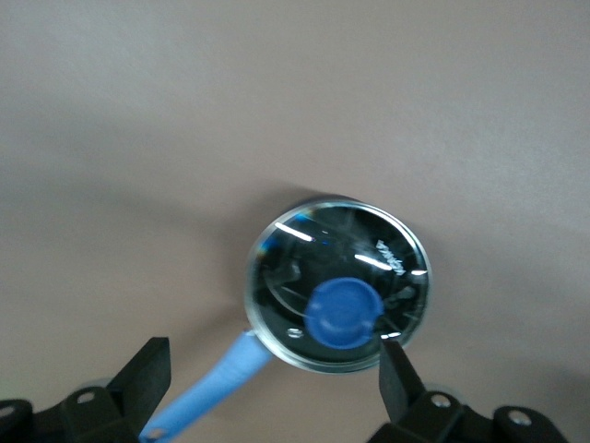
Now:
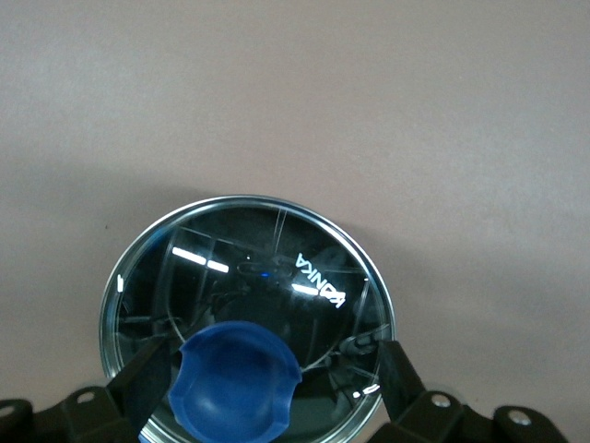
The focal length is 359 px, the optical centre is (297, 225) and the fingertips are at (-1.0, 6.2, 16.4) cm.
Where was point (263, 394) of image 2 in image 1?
[356, 319]
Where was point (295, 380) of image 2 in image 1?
[378, 316]
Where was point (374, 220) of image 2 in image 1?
[418, 217]
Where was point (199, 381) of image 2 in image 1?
[322, 310]
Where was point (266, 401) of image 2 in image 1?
[358, 323]
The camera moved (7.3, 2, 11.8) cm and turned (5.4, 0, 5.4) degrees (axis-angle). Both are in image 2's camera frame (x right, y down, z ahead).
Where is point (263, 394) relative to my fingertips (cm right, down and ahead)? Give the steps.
Same point in image 1: (356, 319)
Lens distortion: small
Corrected for the turn = (356, 319) rotated by (-5.4, 0, -5.4) degrees = (368, 350)
Disparity in x = 368 - 263 = 105 px
Pixels from centre = 368 - 297 = 71 px
Depth = (focal length * move right - pixels from centre * move ahead) / disparity = (359 * 7.3 - 71 * 11.8) / 105 = (2620.7 - 837.8) / 105 = 1782.9 / 105 = 17.0 cm
Right of the camera = (x - centre x) * depth / focal length = (263 - 297) * 17.0 / 359 = -1.6 cm
Down from the camera = (y - centre y) * depth / focal length = (394 - 225) * 17.0 / 359 = 8.0 cm
Offset = (right, down, depth) - fingertips = (-1.6, 8.0, 17.0) - (-1.0, 6.2, 16.4) = (-0.6, 1.8, 0.6) cm
Between the fingers? no
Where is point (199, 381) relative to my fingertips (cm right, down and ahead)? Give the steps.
Same point in image 1: (322, 310)
Lens distortion: small
Corrected for the turn = (322, 310) rotated by (-5.4, 0, -5.4) degrees = (332, 344)
Disparity in x = 332 - 199 = 133 px
Pixels from centre = 332 - 297 = 35 px
Depth = (focal length * move right - pixels from centre * move ahead) / disparity = (359 * 7.3 - 35 * 11.8) / 133 = (2620.7 - 413) / 133 = 2207.7 / 133 = 16.6 cm
Right of the camera = (x - centre x) * depth / focal length = (199 - 297) * 16.6 / 359 = -4.5 cm
Down from the camera = (y - centre y) * depth / focal length = (381 - 225) * 16.6 / 359 = 7.2 cm
Offset = (right, down, depth) - fingertips = (-4.5, 7.2, 16.6) - (-1.0, 6.2, 16.4) = (-3.5, 1.0, 0.2) cm
Between the fingers? maybe
